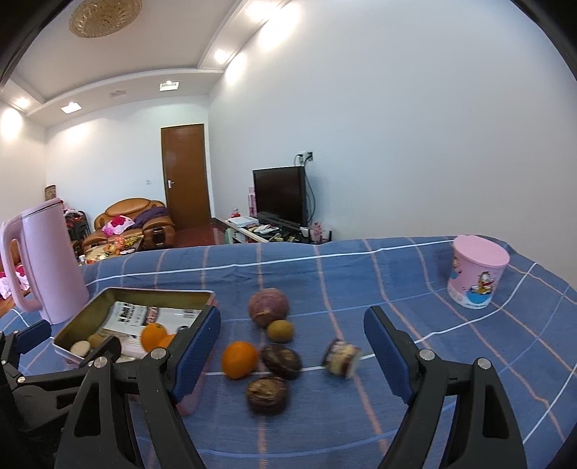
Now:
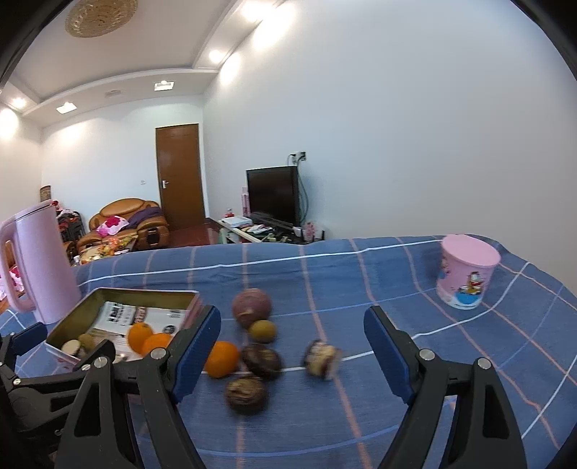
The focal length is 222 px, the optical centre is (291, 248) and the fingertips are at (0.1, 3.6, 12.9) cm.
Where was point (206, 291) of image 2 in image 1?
[221, 291]
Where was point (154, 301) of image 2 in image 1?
[166, 301]
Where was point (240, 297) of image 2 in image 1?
[257, 297]
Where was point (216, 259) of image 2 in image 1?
[229, 259]
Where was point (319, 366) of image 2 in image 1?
[340, 365]
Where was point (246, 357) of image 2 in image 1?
[266, 357]
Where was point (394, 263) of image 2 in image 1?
[407, 263]
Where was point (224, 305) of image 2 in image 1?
[240, 305]
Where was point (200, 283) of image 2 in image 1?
[213, 282]
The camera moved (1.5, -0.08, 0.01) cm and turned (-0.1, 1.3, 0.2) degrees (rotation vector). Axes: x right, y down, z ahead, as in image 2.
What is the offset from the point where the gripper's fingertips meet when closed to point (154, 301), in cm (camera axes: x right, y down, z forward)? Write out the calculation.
Same point in image 1: (166, 301)
Lens distortion: too large to triangulate
Depth by eye ≈ 26.4 cm
Right of the camera ≈ -19.3 cm
Down from the camera ≈ 7.4 cm
From the fingertips = (right, down, depth) - fingertips = (-19.3, 7.4, 26.4) - (0.1, 3.6, 12.9) = (-19.4, 3.8, 13.5) cm
Between the fingers? no
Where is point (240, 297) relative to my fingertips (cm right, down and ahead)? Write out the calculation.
Same point in image 1: (257, 297)
Lens distortion: too large to triangulate
Depth by eye ≈ 25.2 cm
Right of the camera ≈ -6.0 cm
Down from the camera ≈ 5.7 cm
From the fingertips = (right, down, depth) - fingertips = (-6.0, 5.7, 25.2) - (0.1, 3.6, 12.9) = (-6.1, 2.1, 12.3) cm
Between the fingers? no
